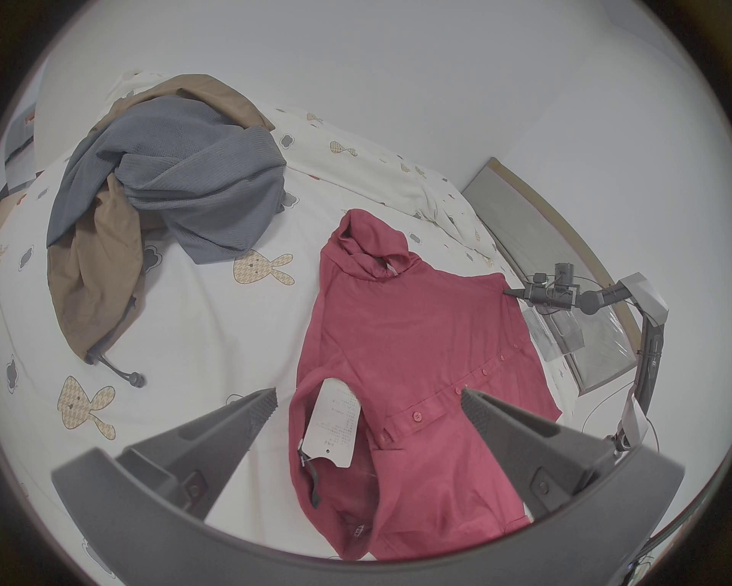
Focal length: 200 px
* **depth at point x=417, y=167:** 0.96 m.
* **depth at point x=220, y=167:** 0.16 m.
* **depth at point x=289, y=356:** 0.19 m.
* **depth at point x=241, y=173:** 0.18 m.
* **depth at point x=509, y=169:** 1.08 m.
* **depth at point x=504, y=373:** 0.34 m.
